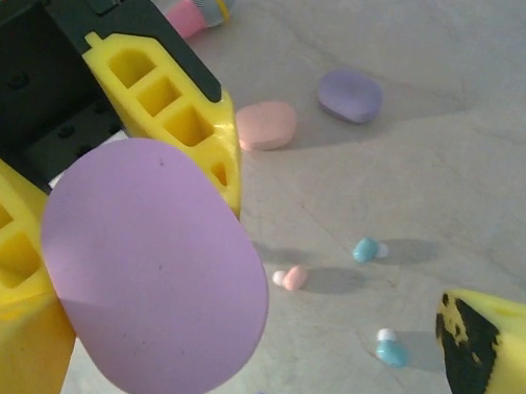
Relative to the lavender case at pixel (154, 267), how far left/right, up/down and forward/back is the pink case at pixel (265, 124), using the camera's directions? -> 34 millimeters right, then 53 millimeters up, then 282 millimeters forward.
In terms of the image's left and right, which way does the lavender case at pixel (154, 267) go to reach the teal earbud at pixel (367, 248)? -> Right.
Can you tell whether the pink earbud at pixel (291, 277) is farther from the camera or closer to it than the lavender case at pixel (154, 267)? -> Farther.
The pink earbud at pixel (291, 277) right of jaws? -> Yes.
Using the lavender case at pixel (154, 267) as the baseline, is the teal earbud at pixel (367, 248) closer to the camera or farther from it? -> Farther.
